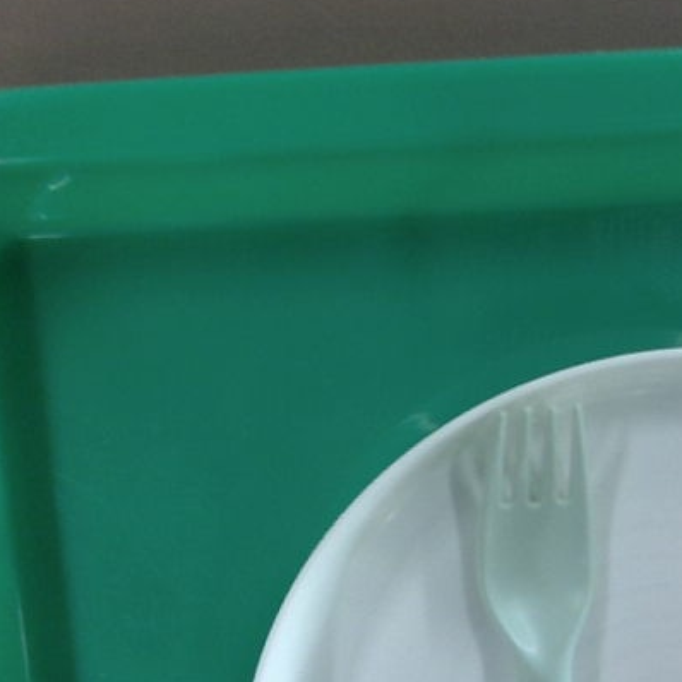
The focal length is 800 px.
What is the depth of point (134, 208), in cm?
16.5
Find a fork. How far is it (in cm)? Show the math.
Pixel: (537, 547)
Opposite edges: (482, 594), (592, 594)
Span in pixels = 592 - 482 = 110 px
Real span ≈ 2.5 cm
Distance = focal length * real span / span in pixels = 800 * 2.5 / 110 = 18.2 cm
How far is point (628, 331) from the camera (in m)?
0.180
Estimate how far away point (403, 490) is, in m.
0.175
